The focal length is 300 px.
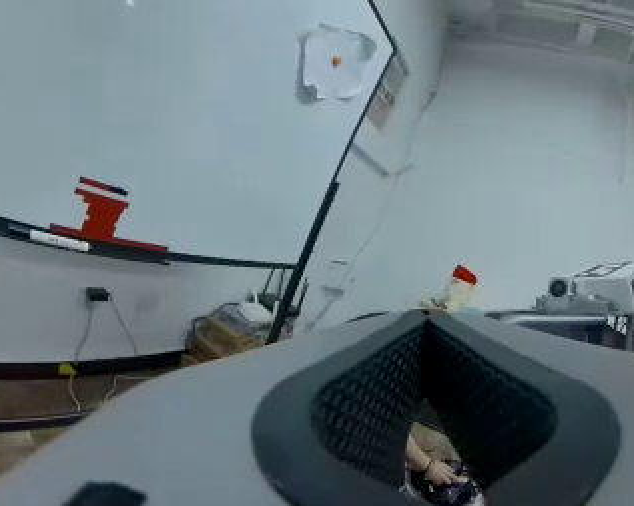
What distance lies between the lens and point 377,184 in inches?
91.14

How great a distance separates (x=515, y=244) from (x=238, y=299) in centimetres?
183.3

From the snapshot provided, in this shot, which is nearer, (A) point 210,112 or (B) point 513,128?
(A) point 210,112

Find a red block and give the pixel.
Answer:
[102, 212]

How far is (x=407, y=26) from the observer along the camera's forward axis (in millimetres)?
1618

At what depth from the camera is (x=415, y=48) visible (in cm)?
181.9

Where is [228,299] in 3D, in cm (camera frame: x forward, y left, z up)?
(177.7, 48.5, -26.1)

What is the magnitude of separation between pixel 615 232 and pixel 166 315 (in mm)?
2750

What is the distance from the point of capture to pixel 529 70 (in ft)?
5.817

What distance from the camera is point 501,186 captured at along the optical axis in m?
1.906

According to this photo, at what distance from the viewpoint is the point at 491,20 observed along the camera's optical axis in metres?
1.743

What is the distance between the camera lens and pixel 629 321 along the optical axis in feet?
0.561

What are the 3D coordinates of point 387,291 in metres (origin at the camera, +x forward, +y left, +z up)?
(2.322, -0.522, -0.308)

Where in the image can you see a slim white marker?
(54, 240)

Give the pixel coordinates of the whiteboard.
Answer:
(82,8)

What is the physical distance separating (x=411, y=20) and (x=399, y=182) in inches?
50.20

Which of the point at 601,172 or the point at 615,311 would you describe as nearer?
the point at 615,311

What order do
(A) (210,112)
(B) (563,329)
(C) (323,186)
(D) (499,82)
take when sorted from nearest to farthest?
1. (B) (563,329)
2. (A) (210,112)
3. (C) (323,186)
4. (D) (499,82)

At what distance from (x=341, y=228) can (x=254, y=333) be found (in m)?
0.968

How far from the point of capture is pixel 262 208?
0.855 metres
